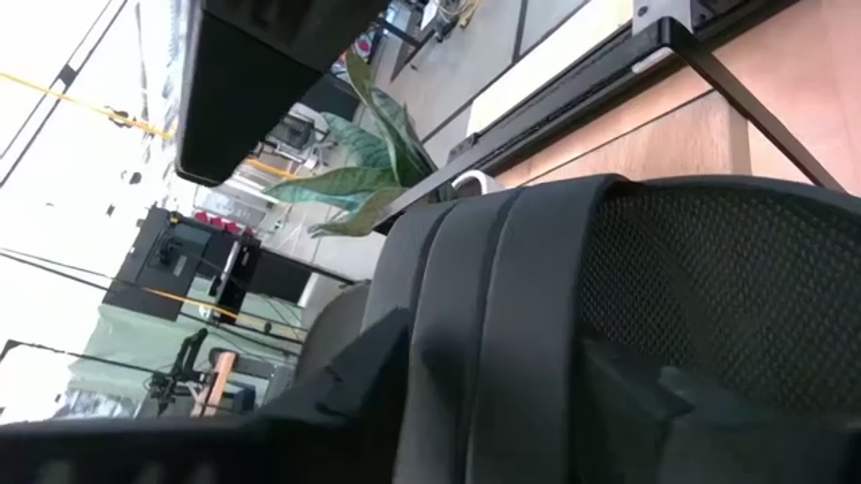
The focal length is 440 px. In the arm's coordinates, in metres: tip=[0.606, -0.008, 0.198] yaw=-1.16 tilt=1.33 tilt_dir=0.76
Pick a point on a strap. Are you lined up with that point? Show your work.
Strap: pixel (540, 296)
Going straight down, the gripper lands at: (474, 322)
Offset right in the picture ≈ 0.024 m
Offset up in the picture ≈ -0.009 m (as if seen from straight overhead; perspective puts the point's pixel above the landing spot)
Picture right, in the arm's axes = (cos(yaw), sin(yaw)) = (cos(-1.16), sin(-1.16)) = (0.399, -0.917)
Picture up, in the arm's axes = (-sin(yaw), cos(yaw)) = (0.917, 0.399)
Move = offset right × picture right + offset up × picture up = 0.024 × (0.399, -0.917) + (-0.009) × (0.917, 0.399) = (0.001, -0.026) m
New position = tip + move = (0.606, -0.008) + (0.001, -0.026) = (0.607, -0.034) m
Distance to move = √(0.001² + (-0.026)²) = 0.026 m
Lined up (within 0.02 m)? 0.026 ≥ 0.02, so no
